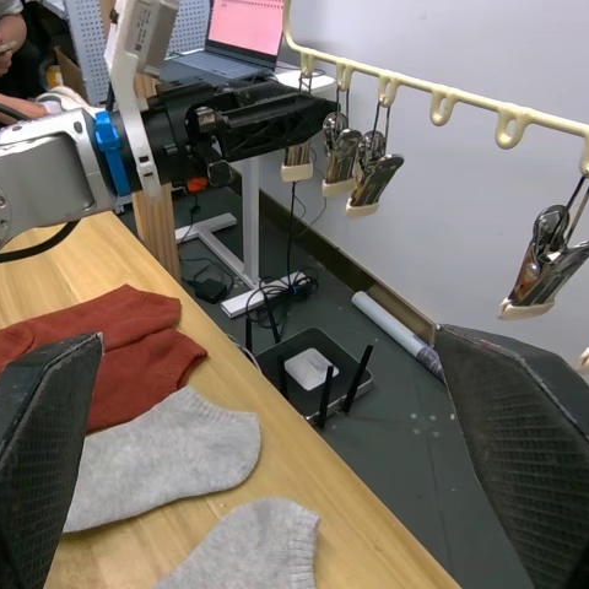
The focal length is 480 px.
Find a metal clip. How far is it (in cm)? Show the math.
Location: (551, 263)
Edges: (532, 236), (574, 272)
Span in pixels = √((574 − 532)² + (272 − 236)²) = 55 px
Actual span ≈ 2.2 cm
Distance from the camera = focal length × actual span ÷ span in pixels = 480 × 2.2 ÷ 55 = 19.2 cm
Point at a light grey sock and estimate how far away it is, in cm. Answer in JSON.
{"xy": [188, 448], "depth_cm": 36.7}
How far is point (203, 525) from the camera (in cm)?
32.7
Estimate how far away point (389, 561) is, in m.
0.298
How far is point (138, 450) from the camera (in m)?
0.365
